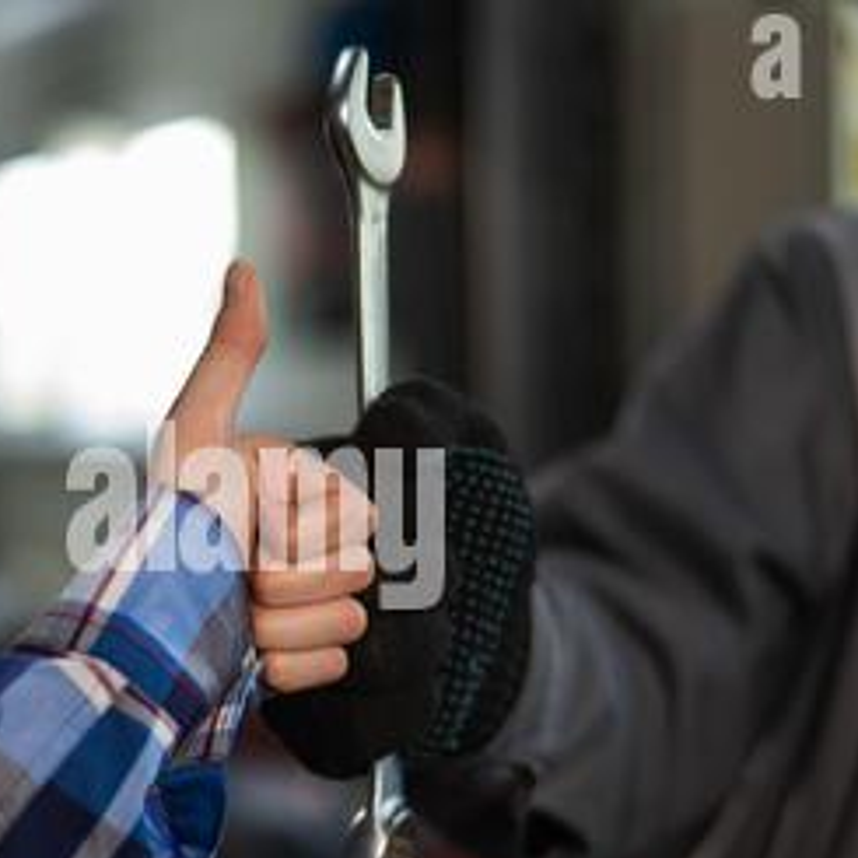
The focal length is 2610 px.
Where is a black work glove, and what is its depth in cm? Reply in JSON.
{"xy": [446, 639], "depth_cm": 78.5}
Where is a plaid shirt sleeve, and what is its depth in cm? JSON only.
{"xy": [15, 828], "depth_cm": 68.6}
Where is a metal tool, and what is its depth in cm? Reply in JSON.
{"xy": [369, 201], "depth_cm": 74.3}
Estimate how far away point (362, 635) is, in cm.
75.1
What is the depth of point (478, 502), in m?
0.821
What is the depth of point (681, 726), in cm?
107.6
